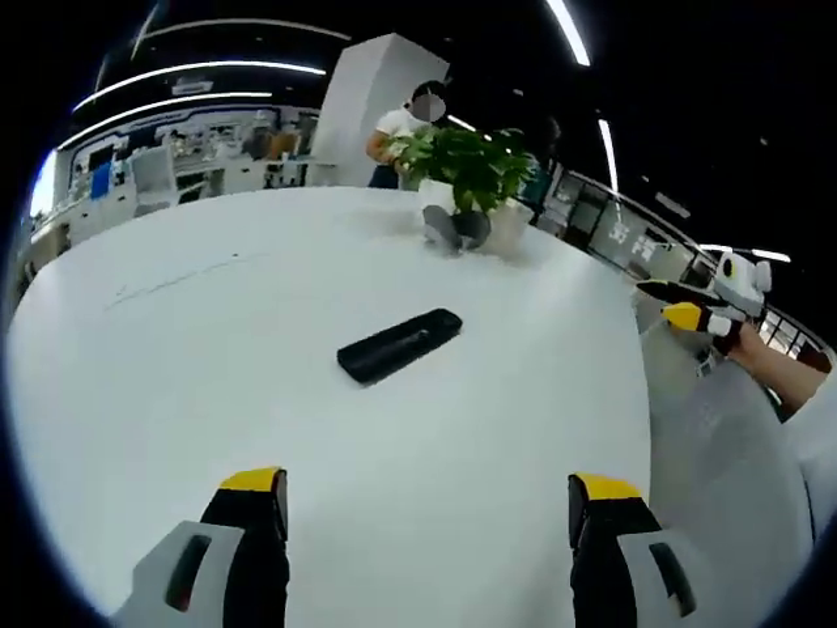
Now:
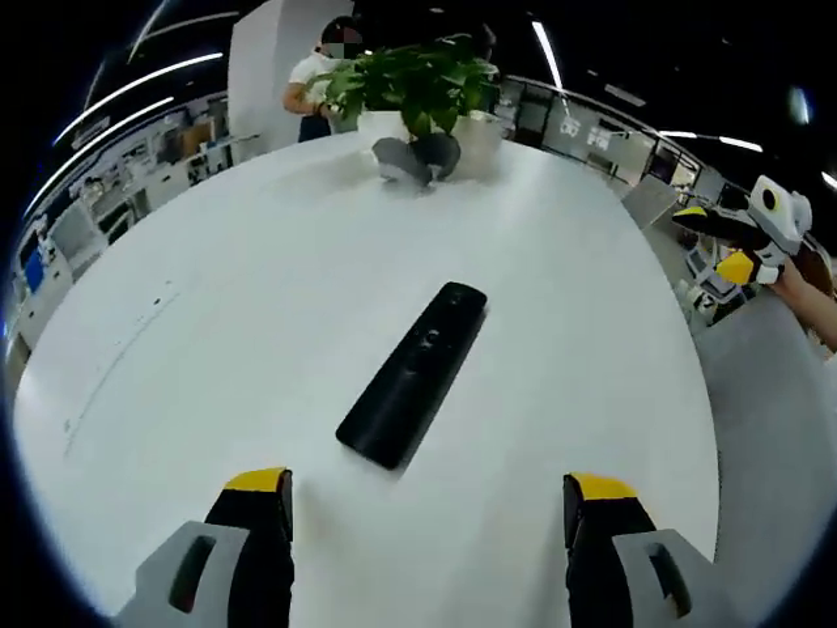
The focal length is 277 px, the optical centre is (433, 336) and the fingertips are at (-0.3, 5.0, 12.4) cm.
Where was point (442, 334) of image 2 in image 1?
[428, 333]
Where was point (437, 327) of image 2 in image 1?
[427, 329]
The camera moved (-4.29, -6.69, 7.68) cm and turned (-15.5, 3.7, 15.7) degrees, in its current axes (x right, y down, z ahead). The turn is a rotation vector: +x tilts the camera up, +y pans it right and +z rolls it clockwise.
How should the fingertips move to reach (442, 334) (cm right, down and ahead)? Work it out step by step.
Match in image 1: (428, 333)
Lens distortion: small
Without the rotation = (428, 333) rotated by (15.5, -3.7, -15.7) degrees = (398, 261)
Disparity in y = 261 - 334 = -73 px
Pixels from centre = 261 - 336 = -75 px
Depth = (focal length * move down - pixels from centre * move ahead) / disparity = (277 * (-6.69) - (-75) * 7.68) / (-73) = (-1853.13 - (-576)) / (-73) = -1277.13 / (-73) = 17.5 cm
Right of the camera = (x - centre x) * depth / focal length = (442 - 433) * 17.5 / 277 = 0.6 cm
Down from the camera = (y - centre y) * depth / focal length = (334 - 336) * 17.5 / 277 = -0.1 cm
From the fingertips = (right, down, depth) - fingertips = (0.6, -0.1, 17.5) - (-0.3, 5.0, 12.4) = (0.9, -5.1, 5.1) cm
Would closing now pinch that exact spot? no
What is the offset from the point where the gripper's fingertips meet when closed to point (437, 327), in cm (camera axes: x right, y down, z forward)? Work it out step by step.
Match in image 1: (427, 329)
Lens distortion: small
Without the rotation = (427, 329) rotated by (15.5, -3.7, -15.7) degrees = (396, 257)
Disparity in y = 257 - 327 = -70 px
Pixels from centre = 257 - 336 = -79 px
Depth = (focal length * move down - pixels from centre * move ahead) / disparity = (277 * (-6.69) - (-79) * 7.68) / (-70) = (-1853.13 - (-606.72)) / (-70) = -1246.41 / (-70) = 17.8 cm
Right of the camera = (x - centre x) * depth / focal length = (437 - 433) * 17.8 / 277 = 0.3 cm
Down from the camera = (y - centre y) * depth / focal length = (327 - 336) * 17.8 / 277 = -0.6 cm
From the fingertips = (right, down, depth) - fingertips = (0.3, -0.6, 17.8) - (-0.3, 5.0, 12.4) = (0.6, -5.6, 5.4) cm
Would closing now pinch that exact spot? no
